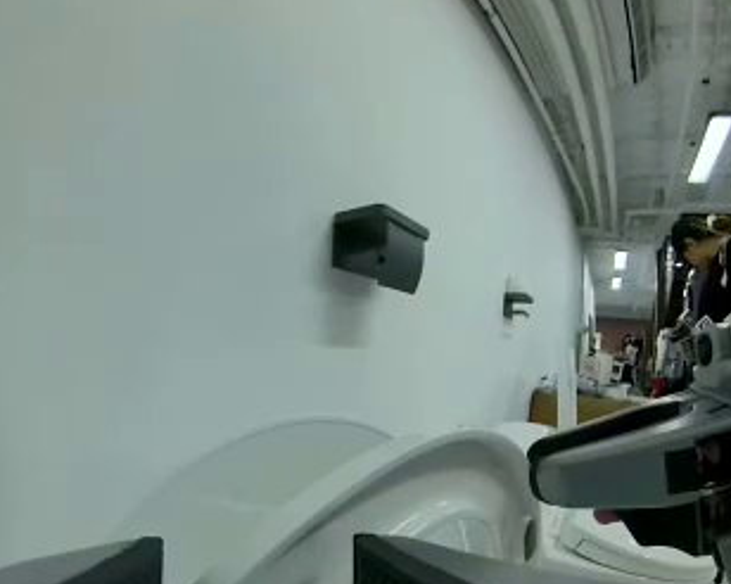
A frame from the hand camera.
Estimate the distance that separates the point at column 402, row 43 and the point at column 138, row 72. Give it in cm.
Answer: about 79.6 cm
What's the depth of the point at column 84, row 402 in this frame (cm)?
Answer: about 29.6 cm
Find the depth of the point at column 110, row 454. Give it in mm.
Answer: about 312 mm
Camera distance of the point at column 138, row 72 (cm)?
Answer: about 37.3 cm
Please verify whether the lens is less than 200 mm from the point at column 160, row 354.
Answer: no
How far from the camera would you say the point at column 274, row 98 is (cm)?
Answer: about 56.0 cm
